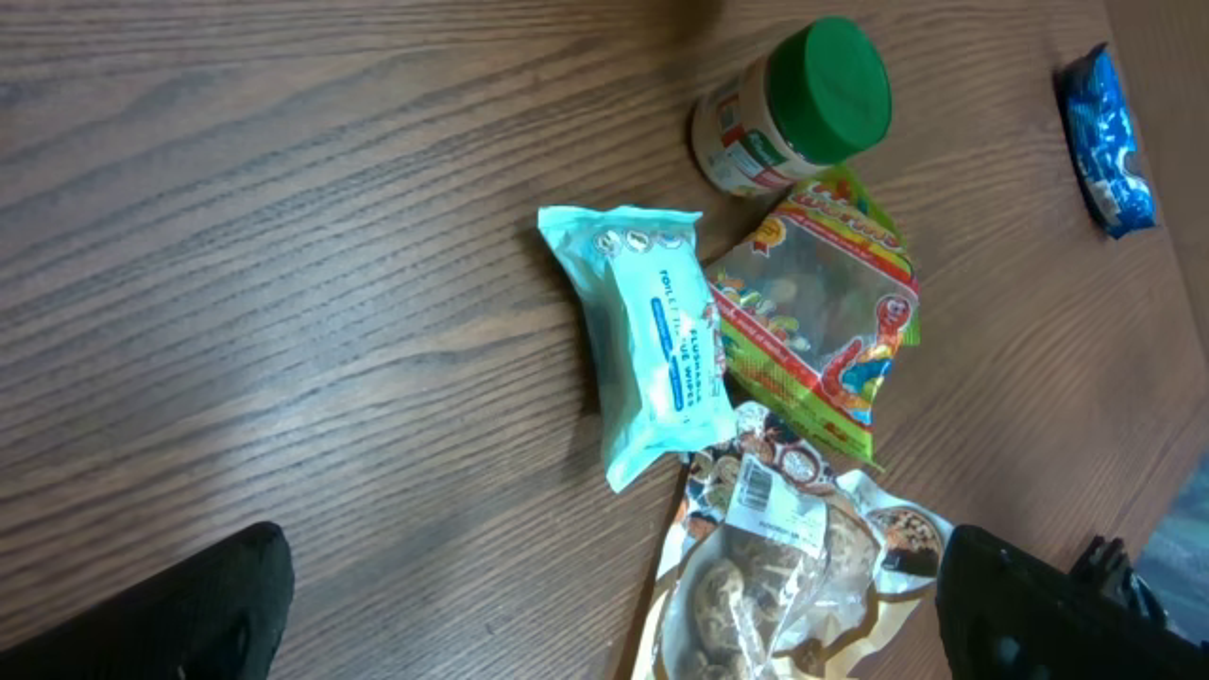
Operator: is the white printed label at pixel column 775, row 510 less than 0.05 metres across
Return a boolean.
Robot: true
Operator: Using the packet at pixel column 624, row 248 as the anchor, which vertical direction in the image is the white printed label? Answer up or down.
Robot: down
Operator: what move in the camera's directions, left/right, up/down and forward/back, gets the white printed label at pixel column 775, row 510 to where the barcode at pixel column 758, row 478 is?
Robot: left 0.006 metres / up 0.014 metres / forward 0.009 metres
